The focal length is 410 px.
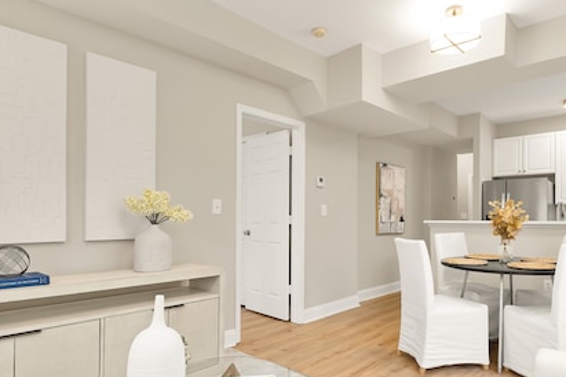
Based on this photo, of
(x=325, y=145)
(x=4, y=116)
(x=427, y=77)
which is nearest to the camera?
(x=4, y=116)

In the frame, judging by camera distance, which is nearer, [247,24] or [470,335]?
[470,335]

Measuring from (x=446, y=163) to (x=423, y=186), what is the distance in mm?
711

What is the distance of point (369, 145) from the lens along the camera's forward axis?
17.9 feet

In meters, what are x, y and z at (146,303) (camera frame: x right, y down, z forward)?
(-0.83, 0.71, 2.51)

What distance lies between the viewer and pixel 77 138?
274 centimetres

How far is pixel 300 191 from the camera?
13.9 feet

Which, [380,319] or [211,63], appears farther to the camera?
[380,319]

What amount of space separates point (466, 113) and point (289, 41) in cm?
332

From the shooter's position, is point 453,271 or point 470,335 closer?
point 470,335

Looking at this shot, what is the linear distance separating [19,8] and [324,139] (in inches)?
113

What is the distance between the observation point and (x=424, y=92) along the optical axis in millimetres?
4070

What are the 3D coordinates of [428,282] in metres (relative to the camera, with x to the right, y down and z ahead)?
(1.06, 0.68, 2.83)

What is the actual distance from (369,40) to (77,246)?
2.86 meters

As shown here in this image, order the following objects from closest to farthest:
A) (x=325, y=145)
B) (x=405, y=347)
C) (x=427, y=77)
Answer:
(x=405, y=347), (x=427, y=77), (x=325, y=145)

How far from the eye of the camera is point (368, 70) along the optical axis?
3.80 metres

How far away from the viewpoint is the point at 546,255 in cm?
379

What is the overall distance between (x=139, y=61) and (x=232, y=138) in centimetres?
93

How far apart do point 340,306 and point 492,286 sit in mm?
1650

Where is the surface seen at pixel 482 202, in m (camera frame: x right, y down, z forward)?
(2.92, 0.21, 5.73)

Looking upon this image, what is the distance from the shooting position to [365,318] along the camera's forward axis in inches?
170

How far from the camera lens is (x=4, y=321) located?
2107mm

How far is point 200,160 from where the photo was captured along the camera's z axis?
11.1 ft
